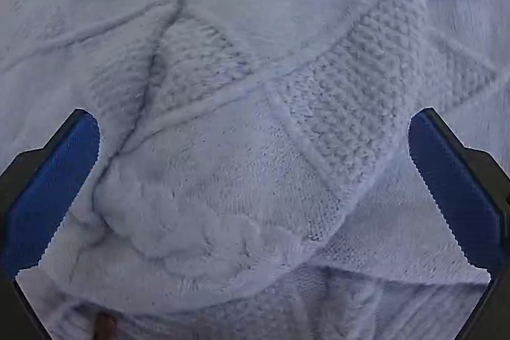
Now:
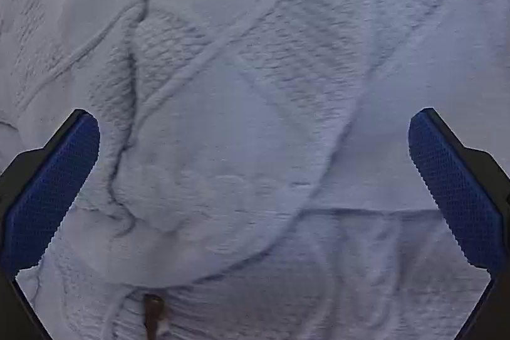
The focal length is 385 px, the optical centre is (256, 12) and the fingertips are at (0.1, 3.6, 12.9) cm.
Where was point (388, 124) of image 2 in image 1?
[399, 197]
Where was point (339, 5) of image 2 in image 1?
[394, 76]
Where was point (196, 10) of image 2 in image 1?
[242, 34]
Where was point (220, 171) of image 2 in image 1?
[231, 209]
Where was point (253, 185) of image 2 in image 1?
[263, 230]
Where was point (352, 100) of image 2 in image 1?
[381, 169]
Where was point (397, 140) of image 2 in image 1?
[403, 214]
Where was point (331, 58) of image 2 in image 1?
[373, 125]
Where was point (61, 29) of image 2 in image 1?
out of view
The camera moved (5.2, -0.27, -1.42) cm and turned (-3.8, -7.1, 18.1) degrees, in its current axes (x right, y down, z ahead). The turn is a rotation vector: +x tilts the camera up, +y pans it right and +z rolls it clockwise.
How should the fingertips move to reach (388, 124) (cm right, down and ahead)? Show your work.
Match in image 1: (399, 197)
Lens distortion: too large to triangulate
Depth ≈ 17.3 cm
Right of the camera ≈ 6.4 cm
Down from the camera ≈ 5.4 cm
Offset = (right, down, depth) − fingertips = (6.4, 5.4, 17.3) − (0.1, 3.6, 12.9) = (6.3, 1.8, 4.4) cm
Would the fingertips close on that exact spot? no
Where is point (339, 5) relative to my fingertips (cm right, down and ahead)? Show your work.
Match in image 1: (394, 76)
Lens distortion: small
Without the rotation = (394, 76) rotated by (3.8, 7.1, -18.1) degrees = (459, -3)
Shift in x = 459 − 339 = 120 px
Pixels from centre = 459 − 256 = 203 px
Depth = (focal length × move right − pixels from centre × move ahead) ÷ shift = (385 × 5.2 − 203 × (-1.42)) ÷ 120 = (2002 − (-288.26)) ÷ 120 = 2290.26 ÷ 120 = 19.1 cm
Right of the camera = (x − centre x) × depth ÷ focal length = (339 − 256) × 19.1 ÷ 385 = 4.1 cm
Down from the camera = (y − centre y) × depth ÷ focal length = (5 − 12) × 19.1 ÷ 385 = -0.3 cm
Offset = (right, down, depth) − fingertips = (4.1, -0.3, 19.1) − (0.1, 3.6, 12.9) = (4.0, -3.9, 6.2) cm
Would the fingertips close on that exact spot? no
